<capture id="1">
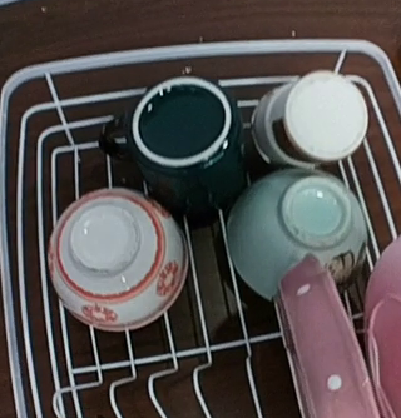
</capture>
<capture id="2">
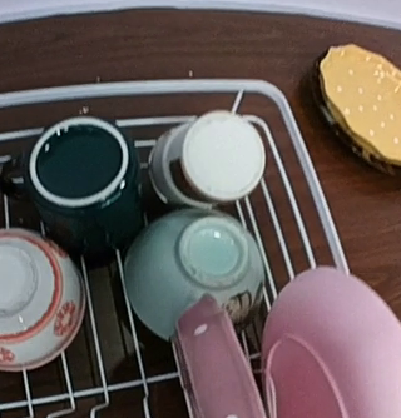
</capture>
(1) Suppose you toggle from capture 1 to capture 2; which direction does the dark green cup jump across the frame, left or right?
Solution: left
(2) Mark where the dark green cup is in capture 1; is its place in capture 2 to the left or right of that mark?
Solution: left
